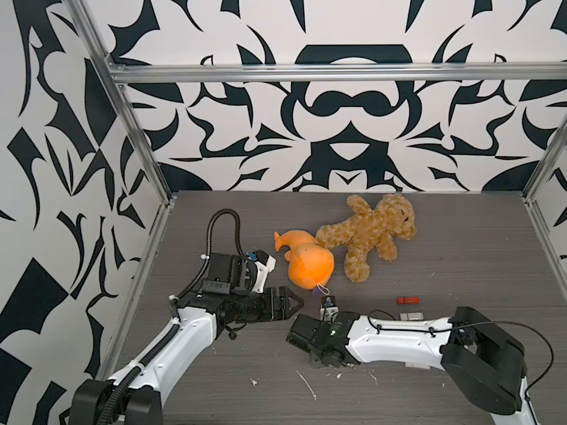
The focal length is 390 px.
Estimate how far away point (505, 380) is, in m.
0.506
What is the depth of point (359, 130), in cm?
109.8
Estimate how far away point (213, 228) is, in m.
0.697
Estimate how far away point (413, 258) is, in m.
1.085
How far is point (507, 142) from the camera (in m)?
1.127
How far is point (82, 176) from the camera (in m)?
0.872
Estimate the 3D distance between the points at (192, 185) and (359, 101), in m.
0.594
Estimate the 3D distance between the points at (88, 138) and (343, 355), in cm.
76.4
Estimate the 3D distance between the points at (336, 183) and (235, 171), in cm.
31.5
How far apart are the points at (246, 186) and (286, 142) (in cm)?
21.5
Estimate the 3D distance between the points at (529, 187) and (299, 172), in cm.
73.8
